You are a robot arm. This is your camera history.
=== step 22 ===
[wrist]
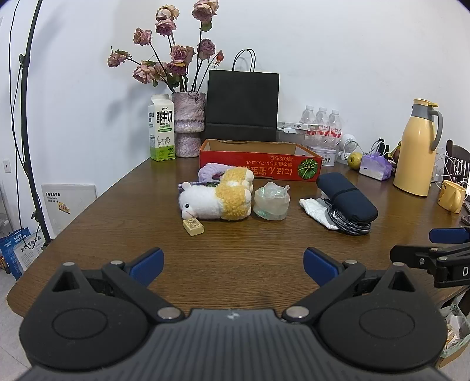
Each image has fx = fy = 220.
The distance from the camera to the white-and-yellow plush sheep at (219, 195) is 33.5cm.
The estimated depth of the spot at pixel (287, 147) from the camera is 76.7cm.
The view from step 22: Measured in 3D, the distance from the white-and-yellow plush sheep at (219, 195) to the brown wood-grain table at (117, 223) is 17.8cm.
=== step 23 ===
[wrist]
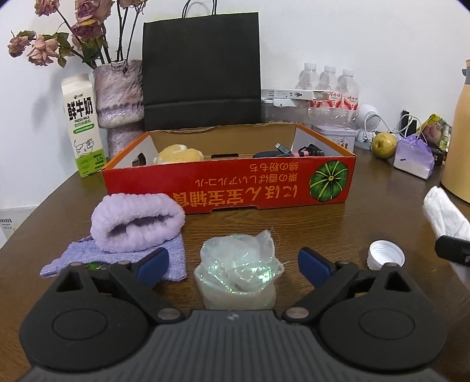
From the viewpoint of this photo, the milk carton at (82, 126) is 37.8cm away.
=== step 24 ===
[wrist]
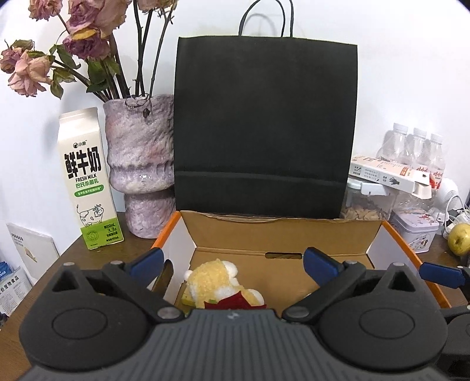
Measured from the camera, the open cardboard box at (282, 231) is 31.6cm away.
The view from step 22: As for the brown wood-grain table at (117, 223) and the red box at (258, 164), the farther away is the red box.
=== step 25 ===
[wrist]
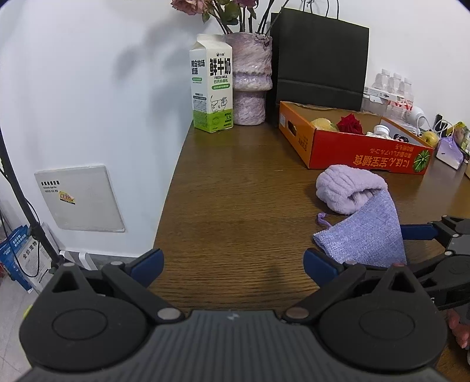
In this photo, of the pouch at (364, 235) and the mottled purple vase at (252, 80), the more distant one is the mottled purple vase.
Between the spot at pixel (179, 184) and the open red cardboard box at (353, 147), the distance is 29.0cm.
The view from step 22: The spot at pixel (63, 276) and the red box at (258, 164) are 52.0cm apart.
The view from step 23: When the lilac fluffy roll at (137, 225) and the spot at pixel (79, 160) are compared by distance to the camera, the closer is the lilac fluffy roll at (137, 225).
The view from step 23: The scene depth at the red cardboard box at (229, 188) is 25.9cm.
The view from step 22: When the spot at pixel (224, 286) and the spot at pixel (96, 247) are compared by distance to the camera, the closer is the spot at pixel (224, 286).
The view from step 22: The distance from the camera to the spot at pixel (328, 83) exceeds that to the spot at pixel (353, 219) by 46.7cm.
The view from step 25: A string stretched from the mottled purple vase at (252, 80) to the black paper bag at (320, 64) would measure 18.7cm.
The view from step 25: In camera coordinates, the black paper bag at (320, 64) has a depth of 45.7cm.
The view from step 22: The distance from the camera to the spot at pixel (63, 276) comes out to 6.9cm.
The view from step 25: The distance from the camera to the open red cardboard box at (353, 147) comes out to 32.7cm.
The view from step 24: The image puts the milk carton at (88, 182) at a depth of 28.8cm.
